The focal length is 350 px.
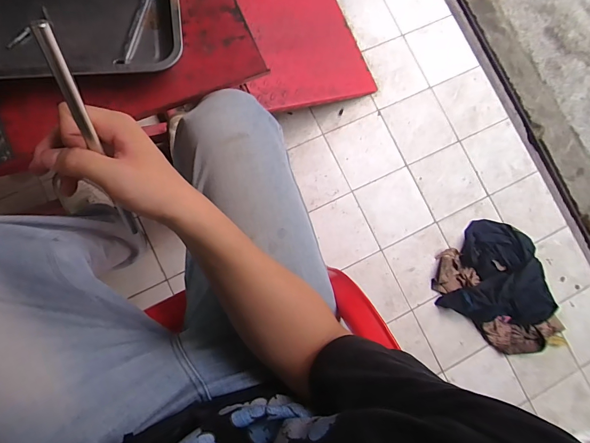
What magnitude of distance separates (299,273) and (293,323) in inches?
3.45

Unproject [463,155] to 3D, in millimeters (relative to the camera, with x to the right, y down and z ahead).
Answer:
(560, -218, 1155)

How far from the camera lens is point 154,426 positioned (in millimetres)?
389

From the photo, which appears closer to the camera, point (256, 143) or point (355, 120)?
point (256, 143)

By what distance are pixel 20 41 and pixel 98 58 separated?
109mm

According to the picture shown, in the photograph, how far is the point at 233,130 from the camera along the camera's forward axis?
0.445m

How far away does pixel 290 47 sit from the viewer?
1.017m

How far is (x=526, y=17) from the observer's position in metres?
1.384

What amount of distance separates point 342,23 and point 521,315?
107.4 cm

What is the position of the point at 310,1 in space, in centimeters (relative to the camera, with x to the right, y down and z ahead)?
(5.0, -69.9, 110.7)

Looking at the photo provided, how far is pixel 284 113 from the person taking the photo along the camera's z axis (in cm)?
109.0

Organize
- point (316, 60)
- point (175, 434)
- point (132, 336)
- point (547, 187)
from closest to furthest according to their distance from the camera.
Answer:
point (175, 434) < point (132, 336) < point (316, 60) < point (547, 187)

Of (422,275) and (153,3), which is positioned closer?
(153,3)

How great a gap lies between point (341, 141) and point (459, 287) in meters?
0.576

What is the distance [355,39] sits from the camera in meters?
1.160

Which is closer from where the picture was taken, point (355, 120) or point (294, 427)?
point (294, 427)

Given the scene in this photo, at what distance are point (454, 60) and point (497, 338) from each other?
91.7cm

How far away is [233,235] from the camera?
1.138 feet

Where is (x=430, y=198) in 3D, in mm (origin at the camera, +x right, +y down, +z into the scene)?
(432, -72, 1113)

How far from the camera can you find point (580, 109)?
1.305 metres

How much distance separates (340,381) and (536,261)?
993 mm

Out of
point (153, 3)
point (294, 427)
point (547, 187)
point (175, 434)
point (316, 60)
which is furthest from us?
point (547, 187)

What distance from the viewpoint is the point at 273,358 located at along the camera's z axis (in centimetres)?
40.6
